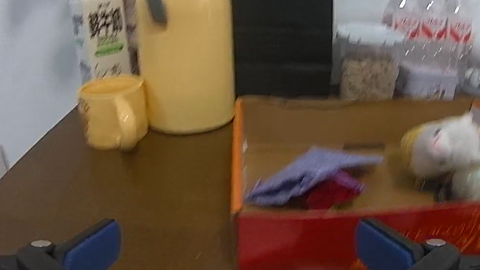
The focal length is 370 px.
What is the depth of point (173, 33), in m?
0.464
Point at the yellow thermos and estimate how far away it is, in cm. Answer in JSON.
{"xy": [187, 32], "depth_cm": 46.7}
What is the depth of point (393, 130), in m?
0.452
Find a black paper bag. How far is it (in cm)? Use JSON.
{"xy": [281, 3], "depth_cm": 58.0}
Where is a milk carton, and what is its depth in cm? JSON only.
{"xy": [101, 32], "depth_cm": 54.6}
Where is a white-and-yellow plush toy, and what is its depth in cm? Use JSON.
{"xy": [444, 141], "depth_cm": 30.1}
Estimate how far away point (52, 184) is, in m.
0.400
